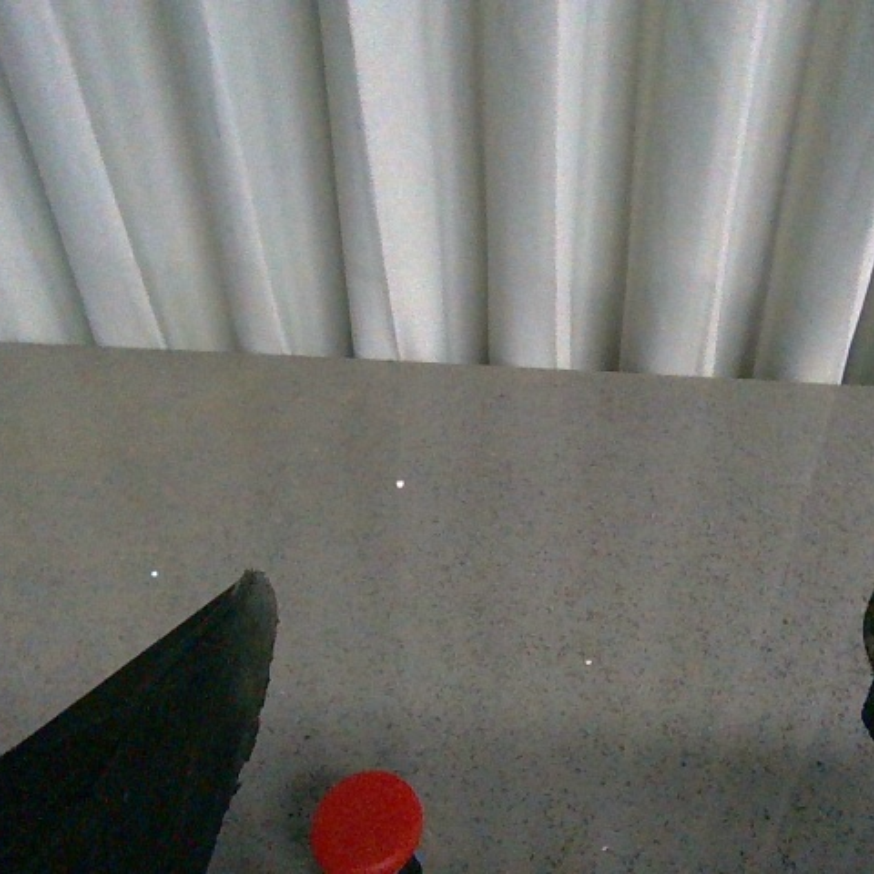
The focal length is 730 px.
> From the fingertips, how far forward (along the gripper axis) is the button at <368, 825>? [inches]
2.7in
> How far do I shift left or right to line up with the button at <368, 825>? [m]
Left 0.052m
